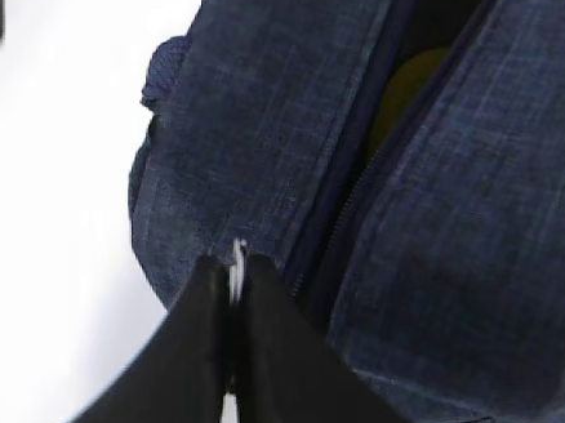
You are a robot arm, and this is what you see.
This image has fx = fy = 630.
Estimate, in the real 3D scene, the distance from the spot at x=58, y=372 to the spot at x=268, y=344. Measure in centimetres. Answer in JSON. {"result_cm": 36.4}
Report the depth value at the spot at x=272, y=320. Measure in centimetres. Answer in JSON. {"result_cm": 9.3}
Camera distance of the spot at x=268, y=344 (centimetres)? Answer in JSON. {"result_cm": 8.8}
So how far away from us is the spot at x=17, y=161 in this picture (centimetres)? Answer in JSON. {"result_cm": 52.8}
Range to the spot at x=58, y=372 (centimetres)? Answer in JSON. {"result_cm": 41.1}
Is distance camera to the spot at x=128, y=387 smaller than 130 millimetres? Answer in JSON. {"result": true}
